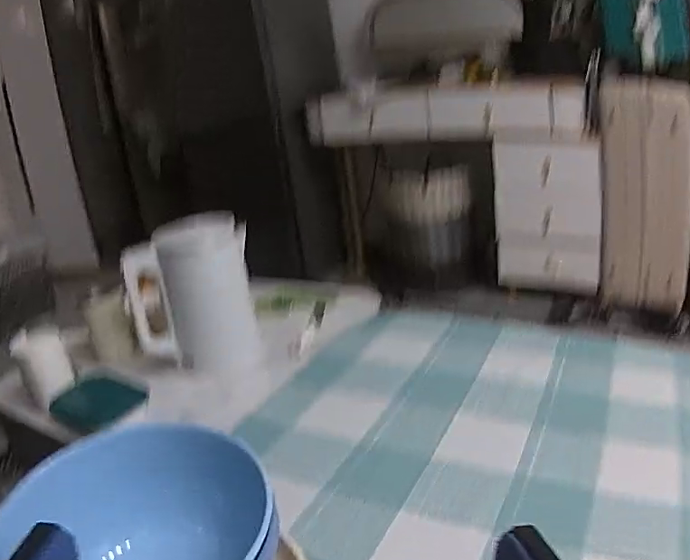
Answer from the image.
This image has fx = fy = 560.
<question>How much farther away does the spot at (527,116) sit than the checked table at (578,499)? Answer in mm.</question>
<answer>Approximately 1218 mm.</answer>
<question>Tell me whether the spot at (492,346) is closer to the camera than the spot at (662,119). Yes or no?</question>
<answer>Yes.</answer>
<question>Pick the farther one: the white kettle at (212,300) or the spot at (290,459).</question>
<answer>The white kettle at (212,300).</answer>
<question>What is the direct line distance between the white kettle at (212,300) and the checked table at (578,499)? Answer in mm.</question>
<answer>Approximately 580 mm.</answer>
<question>Of the spot at (71,153) and the teal tray at (99,404), which has the smaller depth?</question>
<answer>The teal tray at (99,404).</answer>
<question>Distance of the spot at (505,7) from the lens? Answer in mm.</question>
<answer>Approximately 1862 mm.</answer>
<question>In this picture, how far from the camera is the spot at (200,243)? Answer in mm.</question>
<answer>Approximately 782 mm.</answer>
